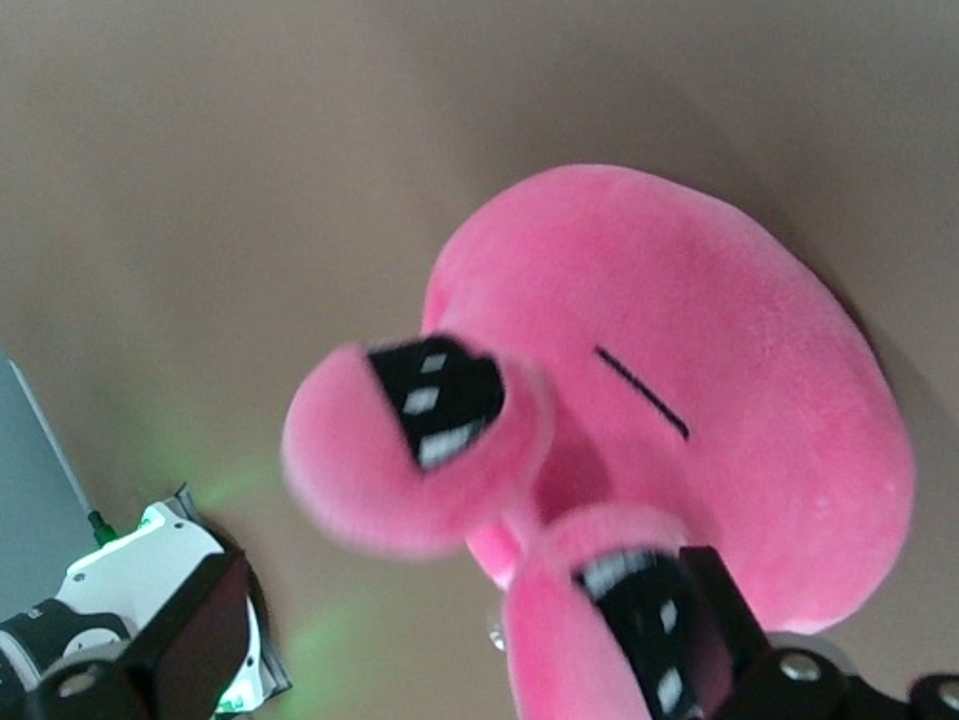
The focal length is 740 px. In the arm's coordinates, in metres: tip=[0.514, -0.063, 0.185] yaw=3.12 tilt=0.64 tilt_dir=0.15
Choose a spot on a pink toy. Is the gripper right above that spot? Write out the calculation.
Pink toy: pixel (628, 385)
Spot straight below the gripper: (557, 492)
Offset right in the image ≈ 0.005 m
Offset up in the image ≈ 0.021 m
Image right, in the arm's axes = (cos(yaw), sin(yaw)) = (cos(3.12), sin(3.12)) = (-1.000, 0.022)
Image up, in the arm's axes = (-sin(yaw), cos(yaw)) = (-0.022, -1.000)
Move = offset right · image right + offset up · image up = 0.005 · (-1.000, 0.022) + 0.021 · (-0.022, -1.000) = (-0.005, -0.021) m
Goal = tip + move = (0.514, -0.063) + (-0.005, -0.021) = (0.509, -0.084) m
Length of the move = √((-0.005)² + (-0.021)²) = 0.022 m
Lined up (within 0.02 m)? 0.022 ≥ 0.02, so no
